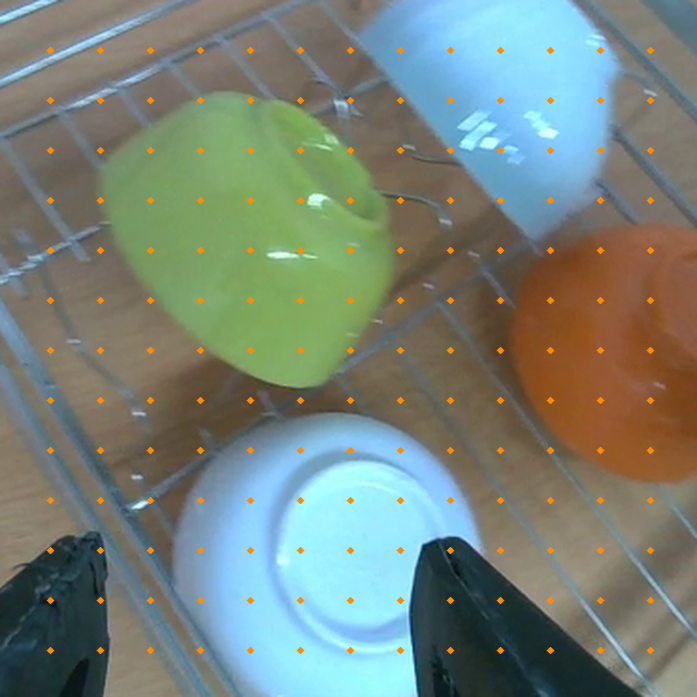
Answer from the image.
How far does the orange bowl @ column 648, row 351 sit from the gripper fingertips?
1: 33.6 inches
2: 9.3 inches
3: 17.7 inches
2

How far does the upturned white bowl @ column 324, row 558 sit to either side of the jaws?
right: 0.8 inches

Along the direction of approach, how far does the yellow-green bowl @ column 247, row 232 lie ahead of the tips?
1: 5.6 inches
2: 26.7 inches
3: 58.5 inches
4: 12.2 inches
1

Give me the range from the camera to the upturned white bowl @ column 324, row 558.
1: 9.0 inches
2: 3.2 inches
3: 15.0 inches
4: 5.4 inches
1

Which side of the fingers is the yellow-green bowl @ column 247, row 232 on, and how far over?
left: 0.2 inches

